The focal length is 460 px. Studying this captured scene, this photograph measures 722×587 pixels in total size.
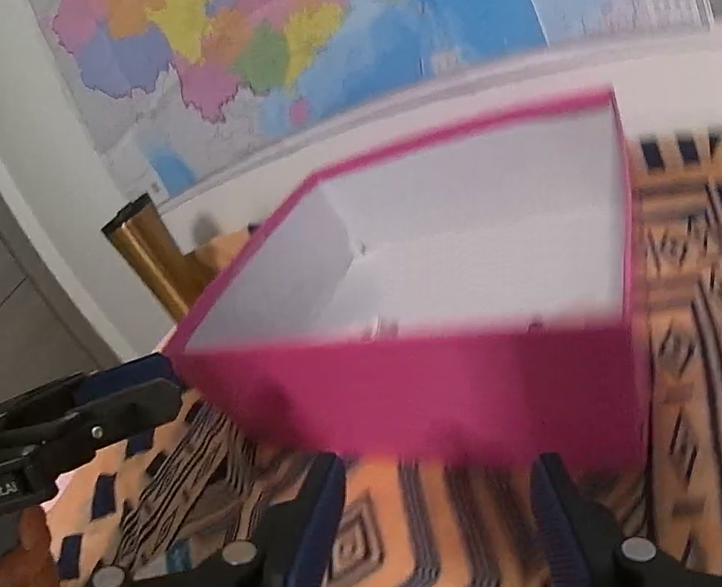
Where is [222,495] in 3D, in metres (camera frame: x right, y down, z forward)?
(-0.110, 0.148, 0.313)

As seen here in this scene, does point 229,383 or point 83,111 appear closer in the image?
point 229,383

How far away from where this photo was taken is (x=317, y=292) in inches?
17.27

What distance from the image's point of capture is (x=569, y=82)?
31.9 centimetres

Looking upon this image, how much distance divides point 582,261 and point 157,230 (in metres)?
0.514

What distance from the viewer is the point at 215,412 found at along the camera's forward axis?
1.342ft

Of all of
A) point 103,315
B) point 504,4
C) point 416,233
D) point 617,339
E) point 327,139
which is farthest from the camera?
point 103,315

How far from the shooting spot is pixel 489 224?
400 millimetres

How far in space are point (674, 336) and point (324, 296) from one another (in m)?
0.313

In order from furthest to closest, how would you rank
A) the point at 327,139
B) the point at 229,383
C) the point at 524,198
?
the point at 327,139 > the point at 524,198 > the point at 229,383

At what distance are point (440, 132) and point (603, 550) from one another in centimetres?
34.8

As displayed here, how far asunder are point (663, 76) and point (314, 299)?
364 mm

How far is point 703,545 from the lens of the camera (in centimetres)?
12.7

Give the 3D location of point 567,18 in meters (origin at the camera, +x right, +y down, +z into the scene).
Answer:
(0.147, -0.221, 0.284)

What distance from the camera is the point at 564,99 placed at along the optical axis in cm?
29.3

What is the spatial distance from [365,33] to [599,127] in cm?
22.9

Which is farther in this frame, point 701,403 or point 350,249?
point 350,249

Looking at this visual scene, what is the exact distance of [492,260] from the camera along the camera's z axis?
0.365 m

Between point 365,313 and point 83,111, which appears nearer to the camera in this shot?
point 365,313

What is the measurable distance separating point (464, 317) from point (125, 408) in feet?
0.786

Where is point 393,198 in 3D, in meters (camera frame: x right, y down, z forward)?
(0.029, -0.090, 0.428)

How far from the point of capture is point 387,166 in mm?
405

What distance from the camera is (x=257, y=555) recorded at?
0.239 feet
